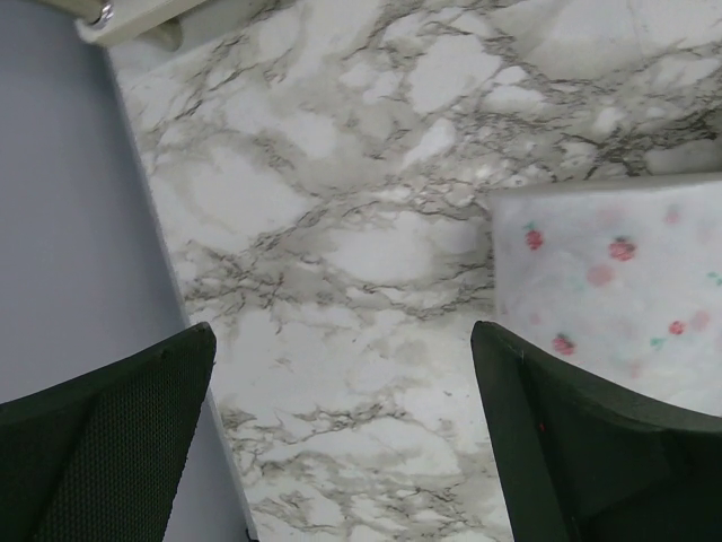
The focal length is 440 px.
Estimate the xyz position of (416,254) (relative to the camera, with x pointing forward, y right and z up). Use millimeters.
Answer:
(309, 36, 16)

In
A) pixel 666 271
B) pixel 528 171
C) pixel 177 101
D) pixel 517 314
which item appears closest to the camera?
pixel 666 271

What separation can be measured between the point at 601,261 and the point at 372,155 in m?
0.17

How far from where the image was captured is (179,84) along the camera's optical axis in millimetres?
347

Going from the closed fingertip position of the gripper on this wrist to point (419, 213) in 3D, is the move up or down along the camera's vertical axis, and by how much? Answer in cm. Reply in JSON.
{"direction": "up", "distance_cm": 6.1}

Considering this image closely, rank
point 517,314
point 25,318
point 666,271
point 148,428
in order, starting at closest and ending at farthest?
point 148,428, point 666,271, point 517,314, point 25,318

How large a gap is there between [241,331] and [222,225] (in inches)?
3.59

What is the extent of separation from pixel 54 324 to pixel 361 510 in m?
0.29

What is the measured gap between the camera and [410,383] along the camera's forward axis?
0.33 meters

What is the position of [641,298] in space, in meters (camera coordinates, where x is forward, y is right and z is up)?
(0.174, 0.110, -0.009)

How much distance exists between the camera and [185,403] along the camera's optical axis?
0.408ft

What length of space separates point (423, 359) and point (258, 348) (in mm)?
143

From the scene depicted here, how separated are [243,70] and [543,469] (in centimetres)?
32.8

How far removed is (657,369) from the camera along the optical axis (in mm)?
179

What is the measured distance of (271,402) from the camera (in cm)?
38.5

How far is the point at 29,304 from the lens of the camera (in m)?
0.31

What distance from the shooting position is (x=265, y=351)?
1.230 ft

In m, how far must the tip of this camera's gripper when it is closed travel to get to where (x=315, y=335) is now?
0.21

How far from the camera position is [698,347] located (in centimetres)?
17.7

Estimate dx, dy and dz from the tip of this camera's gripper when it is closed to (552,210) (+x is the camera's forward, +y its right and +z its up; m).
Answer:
(0.035, 0.086, 0.046)

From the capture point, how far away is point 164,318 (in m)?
0.42

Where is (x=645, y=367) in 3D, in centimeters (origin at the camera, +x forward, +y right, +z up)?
(17.9, 11.5, -3.7)

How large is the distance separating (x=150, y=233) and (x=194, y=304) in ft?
0.30

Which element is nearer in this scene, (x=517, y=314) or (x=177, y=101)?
(x=517, y=314)

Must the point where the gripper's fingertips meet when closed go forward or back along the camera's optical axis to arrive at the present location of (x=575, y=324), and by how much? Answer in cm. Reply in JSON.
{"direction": "forward", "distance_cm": 3.8}

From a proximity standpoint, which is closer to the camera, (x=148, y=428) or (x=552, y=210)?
(x=148, y=428)

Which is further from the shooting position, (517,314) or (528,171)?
(528,171)
